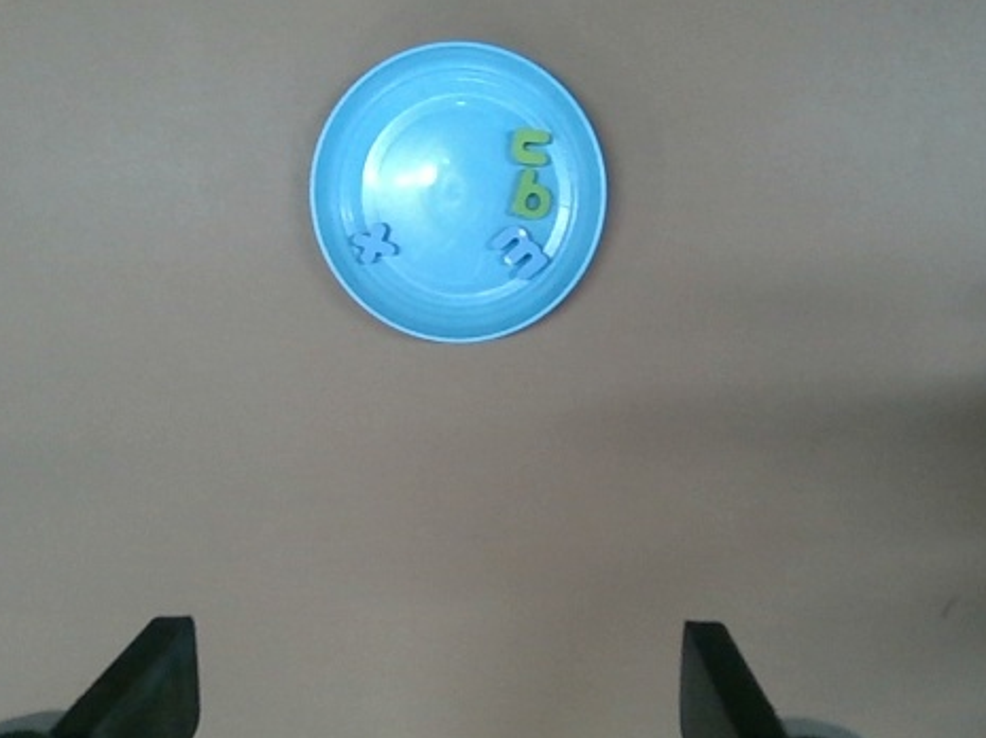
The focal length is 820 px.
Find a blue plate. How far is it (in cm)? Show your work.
Location: (456, 187)
Edges: (459, 43), (459, 340)
Size in pixels = 340 - 43 = 297 px
Real size: about 19.7 cm
Distance = focal length * real size / size in pixels = 820 * 19.7 / 297 = 54.4 cm
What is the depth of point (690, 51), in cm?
55.3
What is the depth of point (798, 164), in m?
0.564
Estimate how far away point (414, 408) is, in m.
0.604
